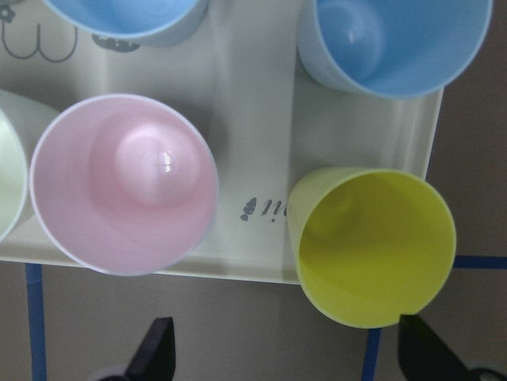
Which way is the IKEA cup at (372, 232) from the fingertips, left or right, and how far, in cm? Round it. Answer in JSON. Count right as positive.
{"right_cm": 6}
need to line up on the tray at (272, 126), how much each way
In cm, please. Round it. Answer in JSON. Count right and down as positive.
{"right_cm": 0, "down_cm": -9}
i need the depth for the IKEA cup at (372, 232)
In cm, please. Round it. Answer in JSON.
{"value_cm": 23}
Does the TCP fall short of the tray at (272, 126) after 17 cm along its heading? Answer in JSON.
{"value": false}
